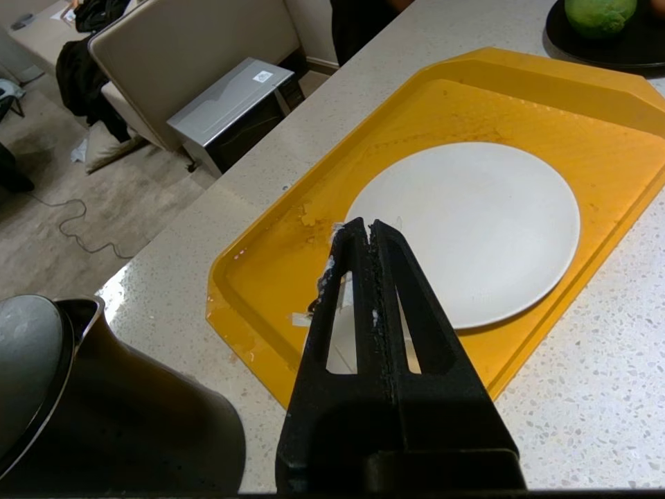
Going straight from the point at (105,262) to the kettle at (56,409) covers 1.66 m.
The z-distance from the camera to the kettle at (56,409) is 0.21 m.
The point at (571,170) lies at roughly 0.41 m from the camera.
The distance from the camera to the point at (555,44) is 0.49 m.
